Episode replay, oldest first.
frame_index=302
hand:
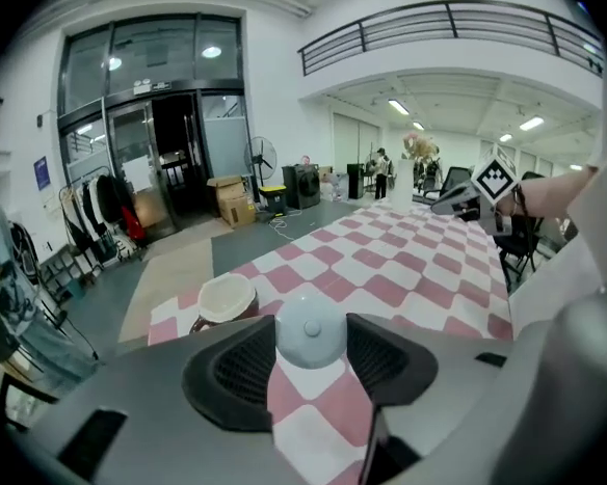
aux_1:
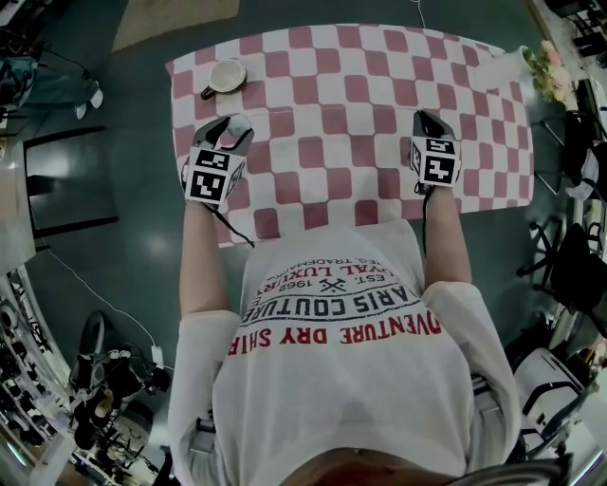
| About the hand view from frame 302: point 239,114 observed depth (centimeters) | 252 |
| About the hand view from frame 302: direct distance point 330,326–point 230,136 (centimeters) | 354 |
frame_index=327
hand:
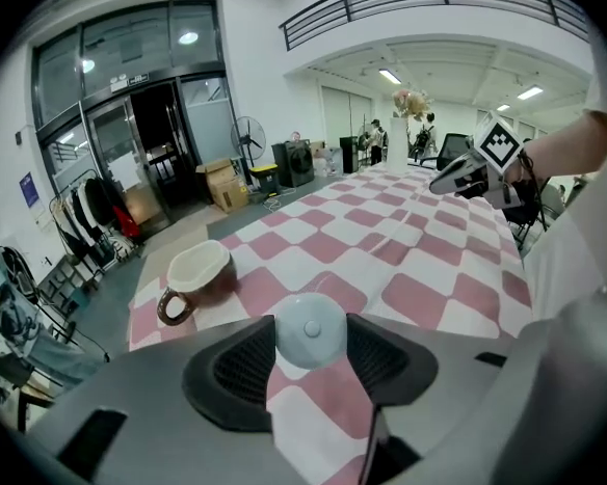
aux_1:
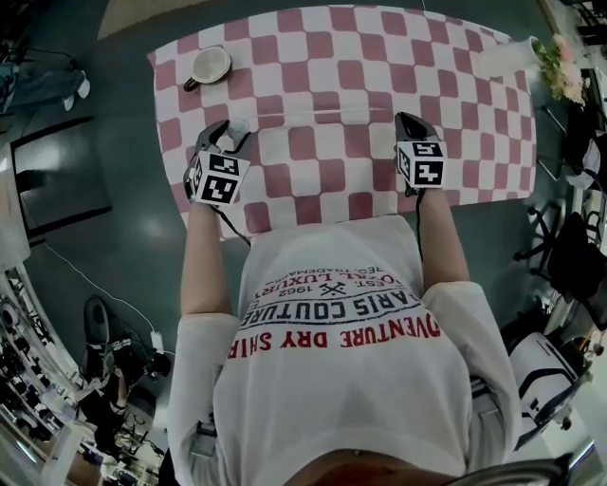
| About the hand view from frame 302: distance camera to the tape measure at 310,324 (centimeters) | 10 |
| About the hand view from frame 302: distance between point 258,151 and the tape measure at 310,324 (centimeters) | 317 |
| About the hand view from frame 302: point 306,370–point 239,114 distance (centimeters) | 385 |
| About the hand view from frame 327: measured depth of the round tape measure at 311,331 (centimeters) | 9 |
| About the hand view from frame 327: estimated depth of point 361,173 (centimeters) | 63 |
